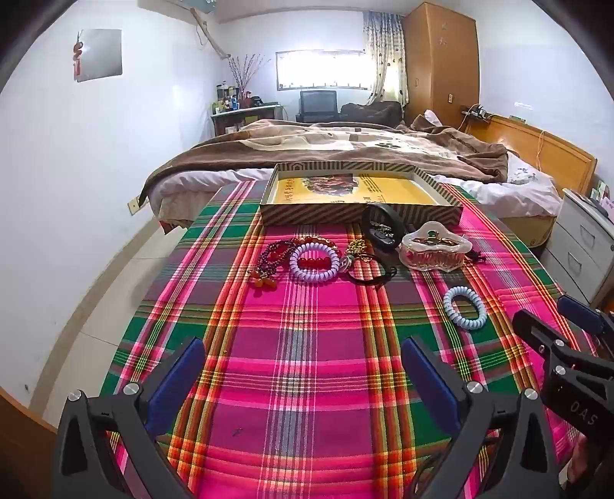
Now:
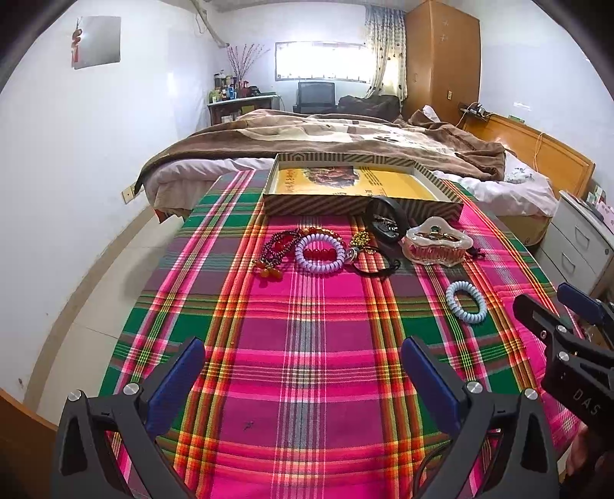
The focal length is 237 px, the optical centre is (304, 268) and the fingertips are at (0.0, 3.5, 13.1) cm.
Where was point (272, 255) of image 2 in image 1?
[266, 265]
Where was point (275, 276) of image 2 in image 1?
[269, 286]
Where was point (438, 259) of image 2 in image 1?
[436, 265]
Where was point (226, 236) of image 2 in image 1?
[224, 247]
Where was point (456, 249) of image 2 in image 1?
[454, 254]
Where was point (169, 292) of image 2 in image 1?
[167, 302]
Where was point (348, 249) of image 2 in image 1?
[343, 257]
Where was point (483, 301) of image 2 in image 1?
[483, 306]
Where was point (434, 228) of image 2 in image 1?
[432, 233]
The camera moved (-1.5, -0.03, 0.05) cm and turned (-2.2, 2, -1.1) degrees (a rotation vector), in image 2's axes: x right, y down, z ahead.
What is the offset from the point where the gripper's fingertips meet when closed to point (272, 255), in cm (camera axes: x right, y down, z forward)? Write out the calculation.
In image 1: (266, 265)
Lens distortion: small
With the camera's turn undone = (266, 265) rotated by (2.2, -2, 1.1) degrees = (258, 255)
Shift in x = 258 - 272 = -14 px
Pixels from centre = 258 - 304 = -46 px
Depth = (focal length * move right - pixels from centre * move ahead) / shift = (237 * (-1.5) - (-46) * 0.05) / (-14) = (-355.5 - (-2.3)) / (-14) = -353.2 / (-14) = 25.2 cm
Right of the camera = (x - centre x) * depth / focal length = (272 - 304) * 25.2 / 237 = -3.4 cm
Down from the camera = (y - centre y) * depth / focal length = (255 - 268) * 25.2 / 237 = -1.4 cm
Offset = (right, down, depth) - fingertips = (-3.4, -1.4, 25.2) - (0.0, 3.5, 13.1) = (-3.4, -4.9, 12.1) cm
Is that point where the fingertips would close? no
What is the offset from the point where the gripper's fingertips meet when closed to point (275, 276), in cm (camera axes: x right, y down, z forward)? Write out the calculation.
In image 1: (269, 286)
Lens distortion: small
With the camera's turn undone = (269, 286) rotated by (2.2, -2, 1.1) degrees = (260, 276)
Shift in x = 260 - 275 = -15 px
Pixels from centre = 260 - 304 = -44 px
Depth = (focal length * move right - pixels from centre * move ahead) / shift = (237 * (-1.5) - (-44) * 0.05) / (-15) = (-355.5 - (-2.2)) / (-15) = -353.3 / (-15) = 23.6 cm
Right of the camera = (x - centre x) * depth / focal length = (275 - 304) * 23.6 / 237 = -2.9 cm
Down from the camera = (y - centre y) * depth / focal length = (276 - 268) * 23.6 / 237 = 0.8 cm
Offset = (right, down, depth) - fingertips = (-2.9, 0.8, 23.6) - (0.0, 3.5, 13.1) = (-2.9, -2.7, 10.5) cm
Is that point where the fingertips would close? no
